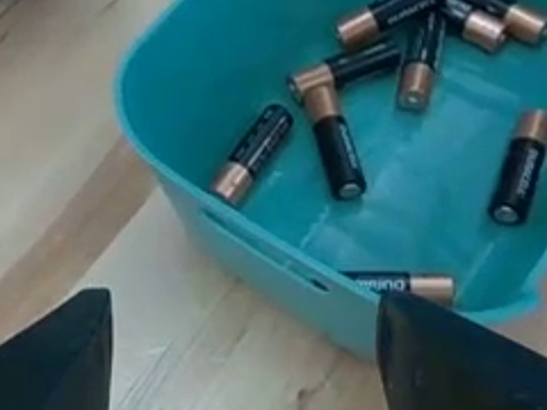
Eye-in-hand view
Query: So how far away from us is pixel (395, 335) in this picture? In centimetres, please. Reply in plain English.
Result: The distance between the lens and pixel (395, 335) is 10.0 centimetres.
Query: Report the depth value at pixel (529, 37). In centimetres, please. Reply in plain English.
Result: Pixel (529, 37) is at a depth of 33.7 centimetres.
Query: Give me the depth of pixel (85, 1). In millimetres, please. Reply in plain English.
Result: Along the camera's viewing axis, pixel (85, 1) is 366 millimetres out.
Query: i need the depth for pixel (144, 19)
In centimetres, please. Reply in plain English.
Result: The distance from the camera to pixel (144, 19) is 35.9 centimetres.
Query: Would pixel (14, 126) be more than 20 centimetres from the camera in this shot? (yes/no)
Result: yes
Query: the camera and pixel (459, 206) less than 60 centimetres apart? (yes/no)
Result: yes
